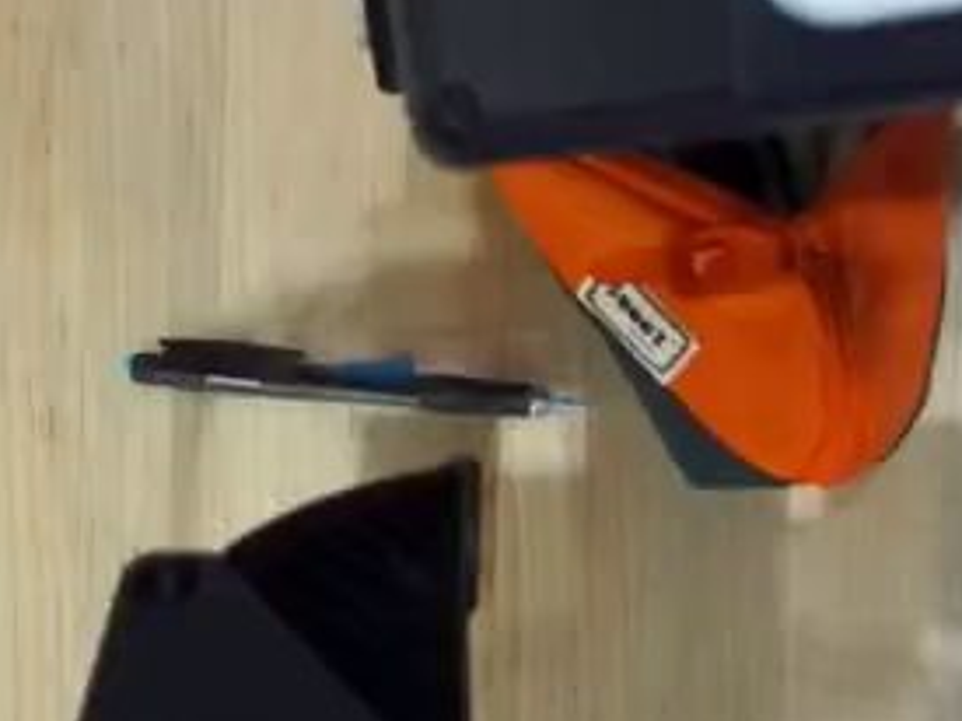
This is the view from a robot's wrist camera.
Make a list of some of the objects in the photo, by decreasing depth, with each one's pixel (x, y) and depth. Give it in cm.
1. black pen: [194, 365], 40.2 cm
2. orange cap: [806, 344], 32.1 cm

